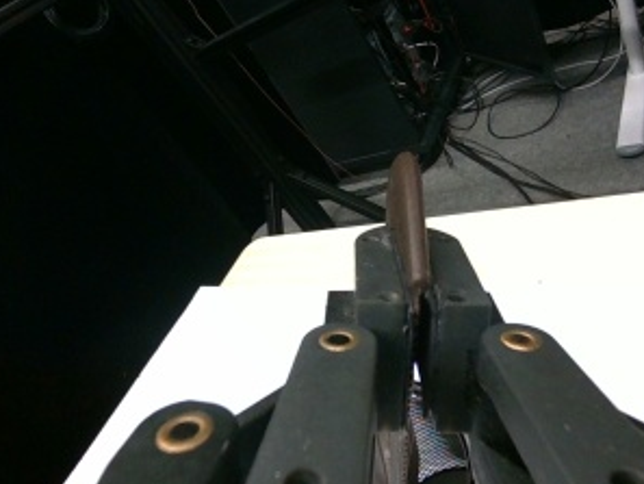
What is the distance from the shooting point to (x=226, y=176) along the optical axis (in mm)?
1557

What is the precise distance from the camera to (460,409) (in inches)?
3.24

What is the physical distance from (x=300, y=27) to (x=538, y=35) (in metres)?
0.73

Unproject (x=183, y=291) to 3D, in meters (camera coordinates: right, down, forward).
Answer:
(-0.397, 0.144, 1.402)

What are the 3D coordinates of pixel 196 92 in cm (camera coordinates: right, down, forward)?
(-33.8, -40.8, 131.1)

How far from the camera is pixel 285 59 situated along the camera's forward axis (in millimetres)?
1443

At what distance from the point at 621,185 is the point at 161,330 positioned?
1277 mm

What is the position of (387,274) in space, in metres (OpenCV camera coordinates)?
(0.013, 0.006, 0.091)

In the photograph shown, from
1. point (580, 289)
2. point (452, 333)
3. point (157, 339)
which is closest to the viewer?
point (452, 333)

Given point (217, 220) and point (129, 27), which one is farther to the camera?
point (217, 220)

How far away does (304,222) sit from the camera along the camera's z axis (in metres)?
1.59

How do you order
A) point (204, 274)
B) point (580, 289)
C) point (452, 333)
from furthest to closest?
point (204, 274)
point (580, 289)
point (452, 333)

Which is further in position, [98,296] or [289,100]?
[289,100]

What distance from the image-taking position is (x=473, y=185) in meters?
1.45

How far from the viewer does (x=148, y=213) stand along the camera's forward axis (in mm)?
1335

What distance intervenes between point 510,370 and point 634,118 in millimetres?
1460

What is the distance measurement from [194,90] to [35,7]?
37.6cm

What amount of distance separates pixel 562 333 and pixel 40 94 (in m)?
1.22

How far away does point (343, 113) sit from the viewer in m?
1.56

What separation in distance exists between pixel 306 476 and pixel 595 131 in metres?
1.54

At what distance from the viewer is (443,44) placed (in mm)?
1828

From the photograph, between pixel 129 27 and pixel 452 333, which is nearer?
pixel 452 333

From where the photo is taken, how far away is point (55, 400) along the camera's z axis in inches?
43.86
